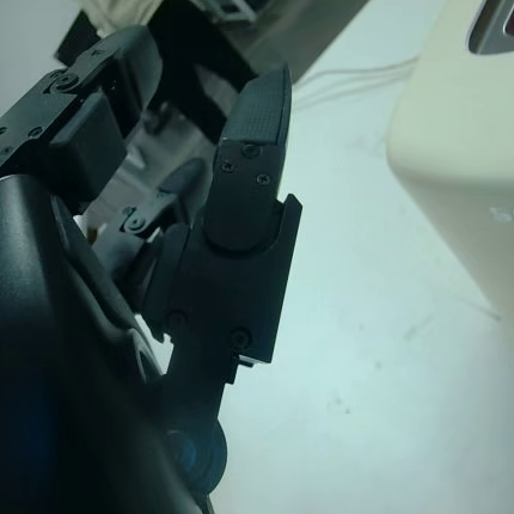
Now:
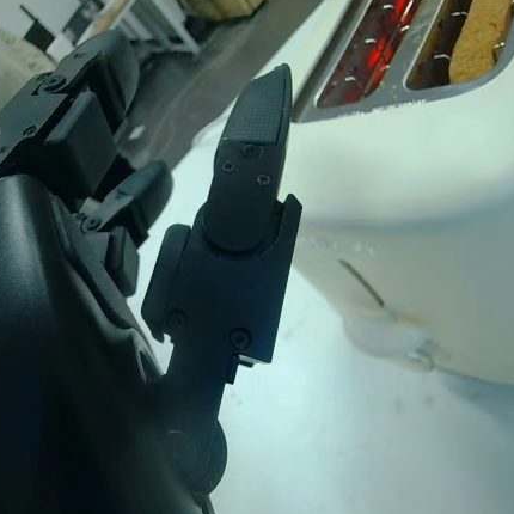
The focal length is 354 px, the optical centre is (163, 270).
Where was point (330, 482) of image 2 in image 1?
[477, 508]
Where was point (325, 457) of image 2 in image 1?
[470, 479]
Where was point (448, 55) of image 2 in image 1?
out of view
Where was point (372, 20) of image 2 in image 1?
out of view
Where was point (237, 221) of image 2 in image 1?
on the gripper
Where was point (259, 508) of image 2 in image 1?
out of view
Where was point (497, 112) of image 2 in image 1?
out of view
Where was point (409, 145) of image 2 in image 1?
out of view
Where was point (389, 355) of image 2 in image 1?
out of view
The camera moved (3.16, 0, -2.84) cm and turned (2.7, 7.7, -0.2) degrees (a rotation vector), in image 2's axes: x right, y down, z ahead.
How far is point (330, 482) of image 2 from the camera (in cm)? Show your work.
Match in image 1: (477, 508)
Lens distortion: too large to triangulate
Estimated depth ≈ 21.3 cm
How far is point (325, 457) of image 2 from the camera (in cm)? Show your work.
Match in image 1: (470, 479)
Lens distortion: too large to triangulate
Estimated depth ≈ 22.1 cm
